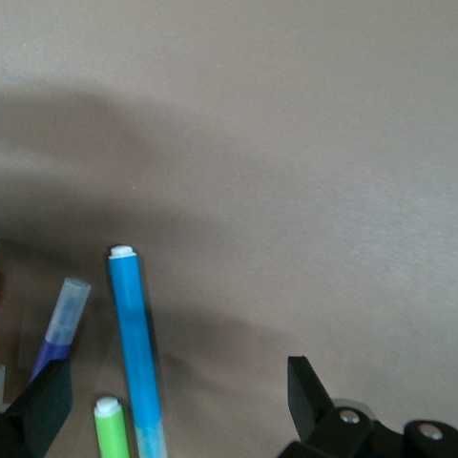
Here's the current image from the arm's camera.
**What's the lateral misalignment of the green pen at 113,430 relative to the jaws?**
Roughly 1.5 inches left.

